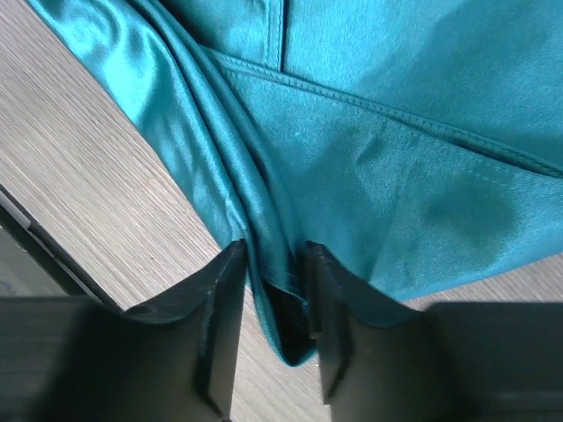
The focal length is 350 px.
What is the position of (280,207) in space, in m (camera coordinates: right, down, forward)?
(-0.001, -0.002, 0.153)

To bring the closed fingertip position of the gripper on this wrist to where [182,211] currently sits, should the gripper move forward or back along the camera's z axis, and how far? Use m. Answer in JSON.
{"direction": "forward", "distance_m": 0.056}

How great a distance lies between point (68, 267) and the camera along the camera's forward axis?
10.79 inches

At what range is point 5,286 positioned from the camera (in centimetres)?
31.6

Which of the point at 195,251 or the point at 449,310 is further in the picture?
the point at 195,251

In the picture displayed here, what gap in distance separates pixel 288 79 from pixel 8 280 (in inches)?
12.74

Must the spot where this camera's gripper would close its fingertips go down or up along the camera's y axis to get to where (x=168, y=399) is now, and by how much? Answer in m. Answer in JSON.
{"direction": "down", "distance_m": 0.017}

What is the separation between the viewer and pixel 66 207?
0.246m

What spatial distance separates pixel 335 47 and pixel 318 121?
0.099ft

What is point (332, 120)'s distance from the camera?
147 mm

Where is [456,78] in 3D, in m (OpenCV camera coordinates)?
(0.065, -0.049, 0.127)

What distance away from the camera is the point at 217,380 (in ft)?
0.304

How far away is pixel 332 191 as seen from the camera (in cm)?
15.7

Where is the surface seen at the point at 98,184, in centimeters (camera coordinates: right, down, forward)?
(-12.1, -1.7, 22.4)

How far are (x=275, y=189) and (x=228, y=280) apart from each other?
0.193 ft

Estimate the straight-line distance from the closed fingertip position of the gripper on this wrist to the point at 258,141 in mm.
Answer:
50

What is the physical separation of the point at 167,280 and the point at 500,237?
0.641ft

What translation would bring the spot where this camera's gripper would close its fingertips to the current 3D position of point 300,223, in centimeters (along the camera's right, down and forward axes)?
(1.1, -1.2, 1.5)

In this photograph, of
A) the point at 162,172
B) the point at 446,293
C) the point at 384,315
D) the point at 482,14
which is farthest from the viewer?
the point at 162,172

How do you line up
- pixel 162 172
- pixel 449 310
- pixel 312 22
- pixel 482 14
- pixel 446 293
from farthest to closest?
pixel 162 172
pixel 446 293
pixel 312 22
pixel 482 14
pixel 449 310

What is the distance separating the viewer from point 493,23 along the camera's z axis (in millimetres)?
118

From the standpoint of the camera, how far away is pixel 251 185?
0.146m

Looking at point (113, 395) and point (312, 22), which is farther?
point (312, 22)

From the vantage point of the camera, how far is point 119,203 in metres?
0.223

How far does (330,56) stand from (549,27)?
7.4 cm

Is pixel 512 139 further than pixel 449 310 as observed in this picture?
Yes

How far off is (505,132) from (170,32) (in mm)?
140
